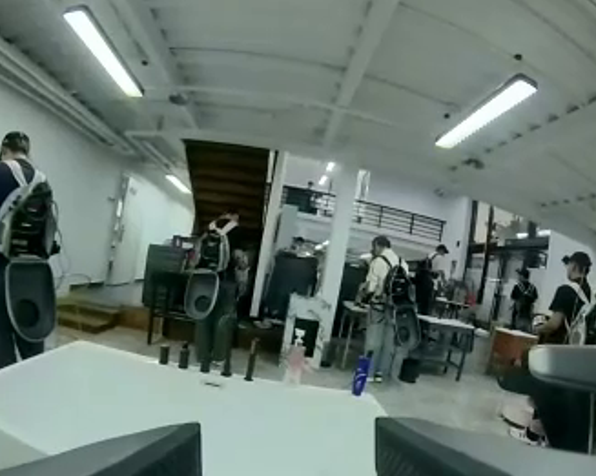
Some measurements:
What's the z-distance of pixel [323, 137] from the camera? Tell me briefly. 3.38 meters from the camera.
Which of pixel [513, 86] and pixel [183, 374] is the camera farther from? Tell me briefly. pixel [513, 86]
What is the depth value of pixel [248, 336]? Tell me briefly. Approximately 3.22 meters.
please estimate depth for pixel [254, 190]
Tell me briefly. About 4.49 meters from the camera.
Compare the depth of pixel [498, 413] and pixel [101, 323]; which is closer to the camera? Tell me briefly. It's pixel [498, 413].
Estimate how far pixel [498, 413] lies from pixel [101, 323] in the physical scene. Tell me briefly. Around 4.59 meters, point to point.
